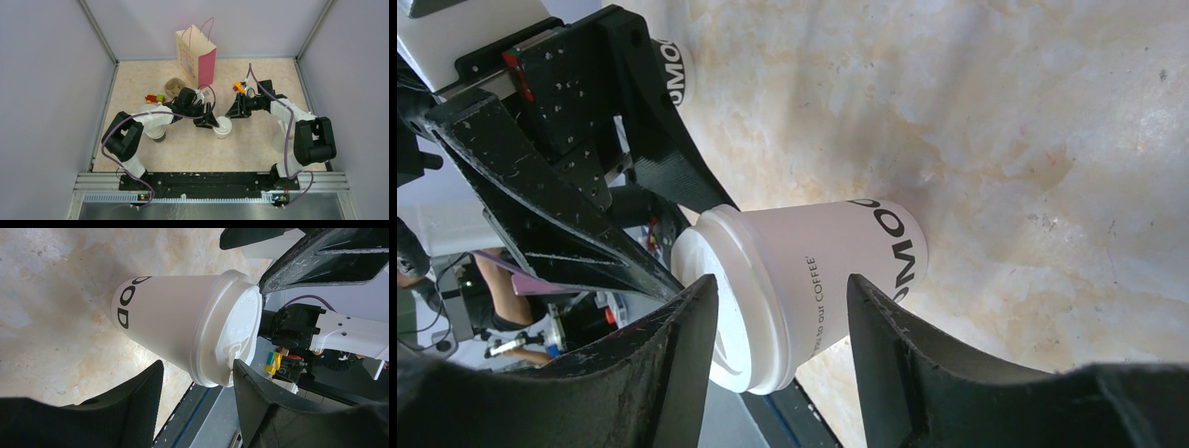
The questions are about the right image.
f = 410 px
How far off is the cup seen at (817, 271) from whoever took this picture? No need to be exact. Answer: About 17 centimeters.
